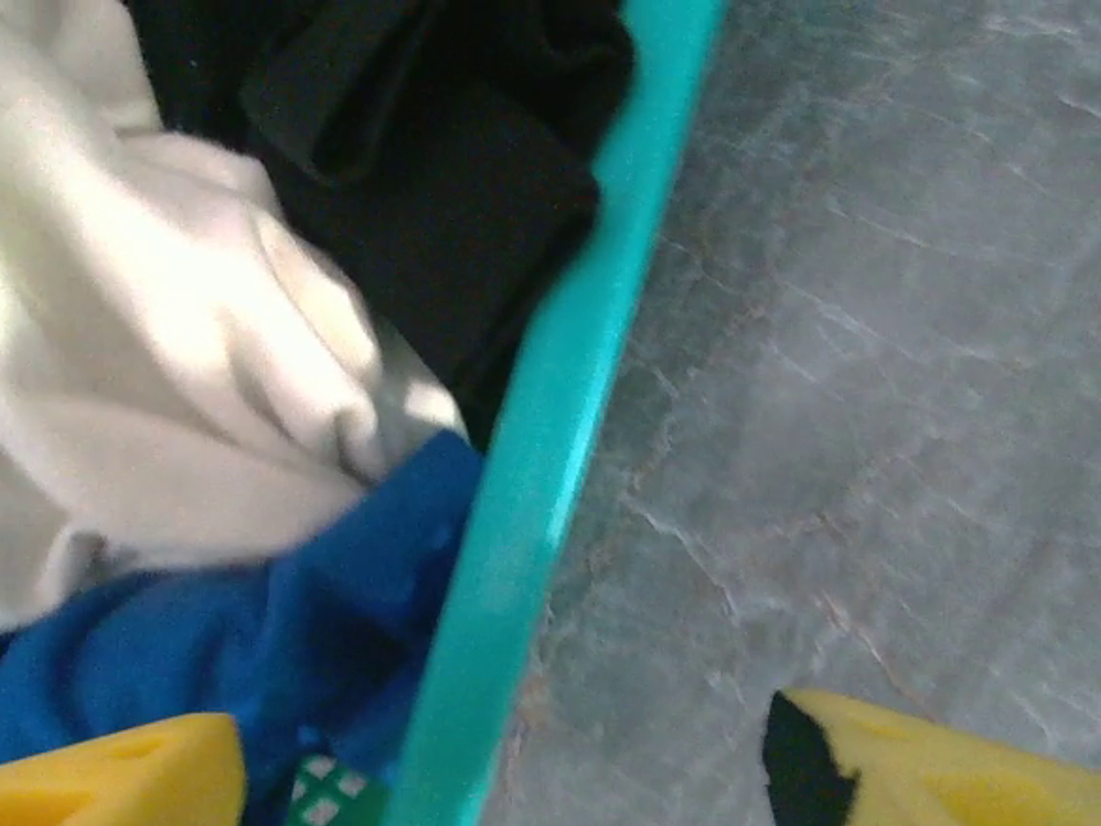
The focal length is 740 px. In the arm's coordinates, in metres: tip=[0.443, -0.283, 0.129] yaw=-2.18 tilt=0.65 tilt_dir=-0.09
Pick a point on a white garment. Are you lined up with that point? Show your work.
White garment: pixel (87, 360)
Going straight down, the gripper lands at: (519, 713)
Gap right in the image ≈ -0.058 m
Gap up in the image ≈ 0.051 m
Image right, in the arm's axes = (cos(yaw), sin(yaw)) = (cos(-2.18), sin(-2.18)) = (-0.572, -0.820)
Image up, in the arm's axes = (-sin(yaw), cos(yaw)) = (0.820, -0.572)
Move = gap right × image right + gap up × image up = -0.058 × (-0.572, -0.820) + 0.051 × (0.820, -0.572) = (0.075, 0.018) m
New position = tip + move = (0.443, -0.283) + (0.075, 0.018) = (0.518, -0.265) m
Distance to move = √(0.075² + 0.018²) = 0.077 m
Lined up (within 0.02 m)? 0.077 ≥ 0.02, so no
